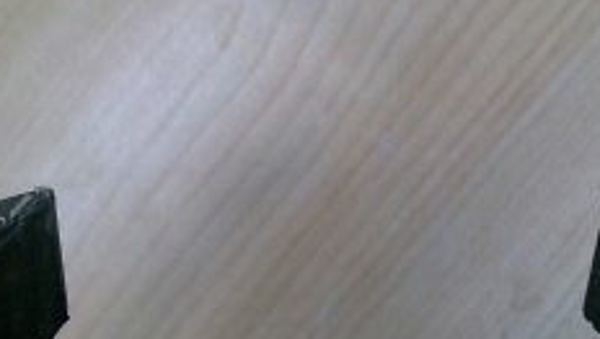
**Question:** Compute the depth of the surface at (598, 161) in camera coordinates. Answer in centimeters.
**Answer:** 15.4 centimeters

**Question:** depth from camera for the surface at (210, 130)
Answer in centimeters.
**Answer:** 15.4 centimeters

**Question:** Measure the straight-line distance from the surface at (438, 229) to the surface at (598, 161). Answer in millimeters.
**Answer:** 45 millimeters

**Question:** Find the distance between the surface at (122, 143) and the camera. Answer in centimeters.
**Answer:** 15.5 centimeters

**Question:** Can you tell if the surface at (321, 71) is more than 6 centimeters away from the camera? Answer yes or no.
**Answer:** yes

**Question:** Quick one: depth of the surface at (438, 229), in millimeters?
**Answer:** 157 millimeters

